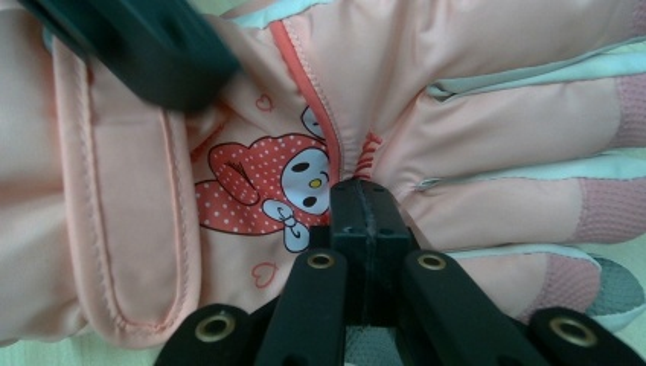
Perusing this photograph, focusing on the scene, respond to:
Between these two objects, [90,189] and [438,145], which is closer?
[90,189]

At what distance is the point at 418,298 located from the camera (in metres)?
0.062

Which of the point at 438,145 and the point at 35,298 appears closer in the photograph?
the point at 35,298

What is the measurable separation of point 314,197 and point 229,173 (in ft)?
0.108

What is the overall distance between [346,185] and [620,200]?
9.6 cm

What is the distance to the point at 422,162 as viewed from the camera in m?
0.127

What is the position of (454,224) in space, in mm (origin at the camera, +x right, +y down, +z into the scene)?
(49, 16, 123)

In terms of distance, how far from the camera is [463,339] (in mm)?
50

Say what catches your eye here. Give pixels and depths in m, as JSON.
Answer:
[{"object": "glove", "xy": [471, 98], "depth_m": 0.123}]

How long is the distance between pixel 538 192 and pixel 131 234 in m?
0.135

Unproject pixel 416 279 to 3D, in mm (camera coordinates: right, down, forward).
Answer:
(18, 19, 64)

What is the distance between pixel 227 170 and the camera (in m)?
0.118

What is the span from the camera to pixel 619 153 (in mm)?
130

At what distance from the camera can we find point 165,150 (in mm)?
94

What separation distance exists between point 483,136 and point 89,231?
5.13 inches

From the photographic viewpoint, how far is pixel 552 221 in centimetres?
11.7

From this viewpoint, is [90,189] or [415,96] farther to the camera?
[415,96]

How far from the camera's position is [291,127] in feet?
0.386
